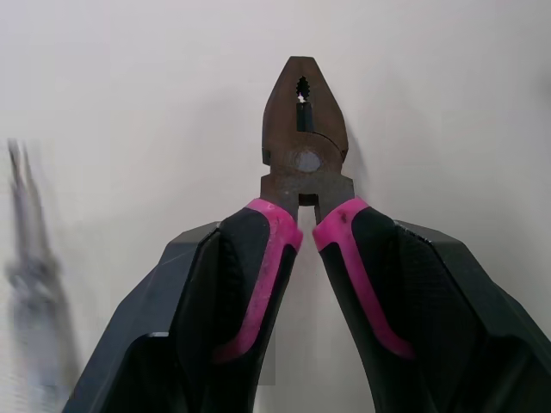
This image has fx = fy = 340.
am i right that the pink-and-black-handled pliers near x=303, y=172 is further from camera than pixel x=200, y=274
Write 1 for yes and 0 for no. 1
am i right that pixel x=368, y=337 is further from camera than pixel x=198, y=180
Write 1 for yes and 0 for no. 0
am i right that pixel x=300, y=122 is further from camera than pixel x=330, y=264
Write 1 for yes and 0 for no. 1
